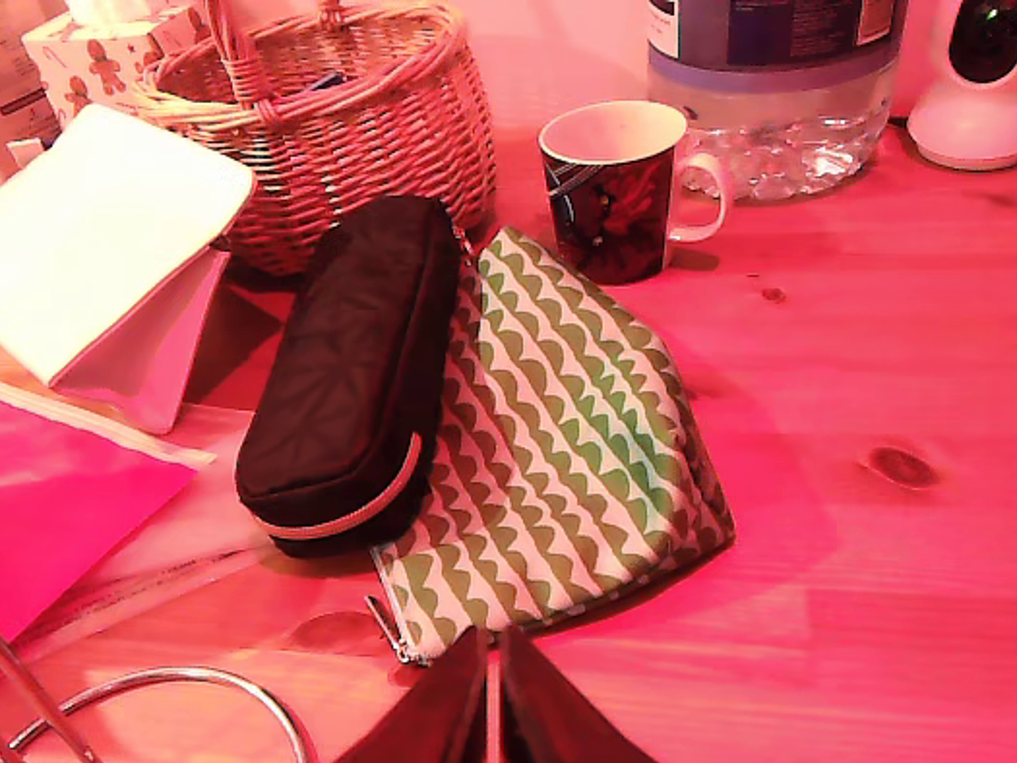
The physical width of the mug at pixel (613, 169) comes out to 9.7cm.
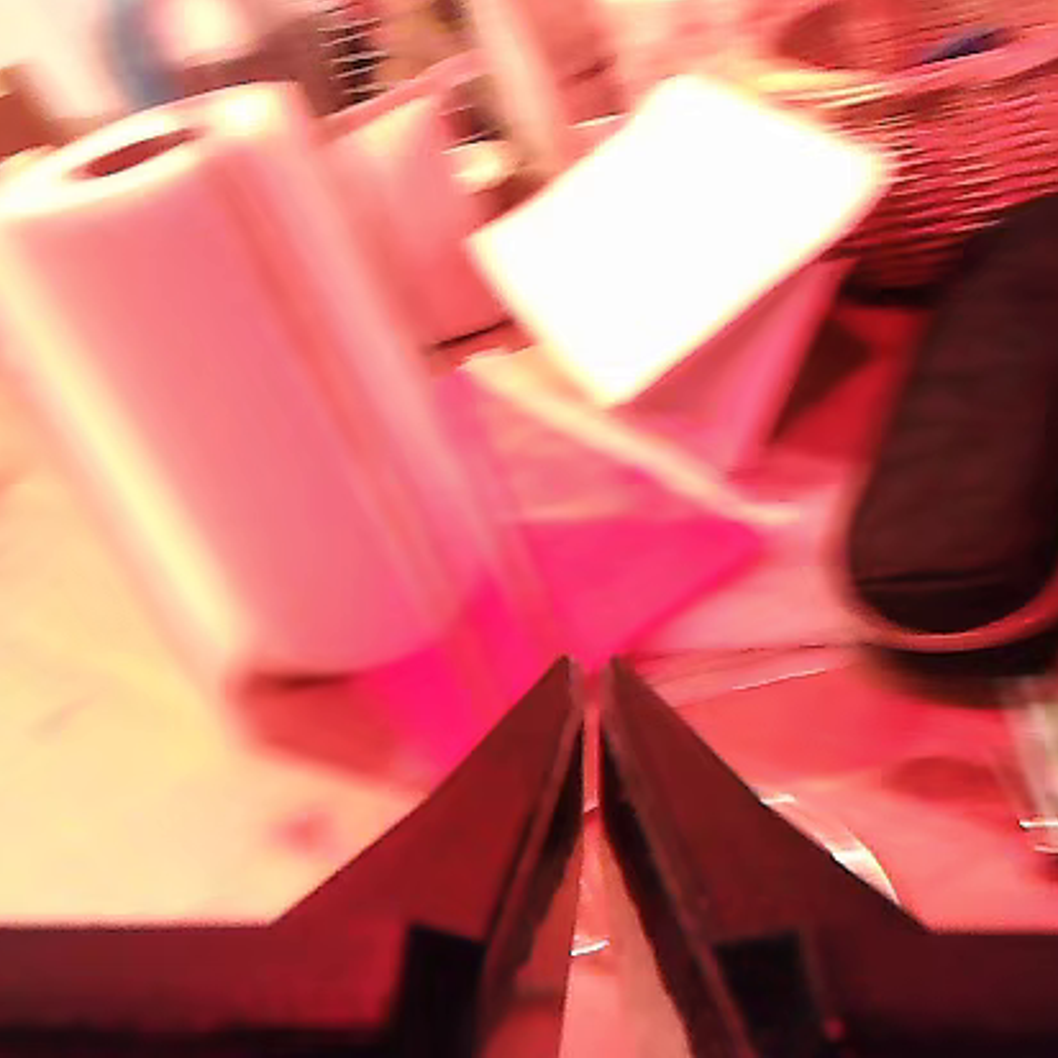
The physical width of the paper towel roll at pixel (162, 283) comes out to 12.8cm.
